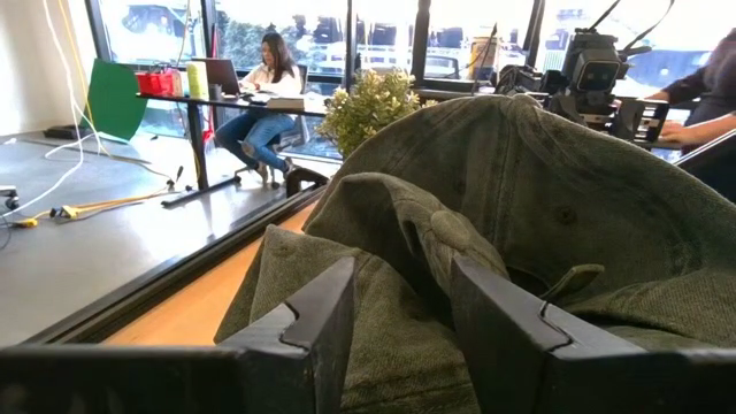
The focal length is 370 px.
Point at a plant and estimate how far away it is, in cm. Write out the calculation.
Position in the image: (382, 101)
Edges: (323, 133), (411, 79)
Apparent size = sqrt((411 - 323)**2 + (133 - 79)**2) = 103 px
Actual size ~ 15.7 cm
Depth = focal length * actual size / apparent size = 370 * 15.7 / 103 = 56.4 cm
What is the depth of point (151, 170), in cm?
318.3
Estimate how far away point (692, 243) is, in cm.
13.9
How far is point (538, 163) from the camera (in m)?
0.170
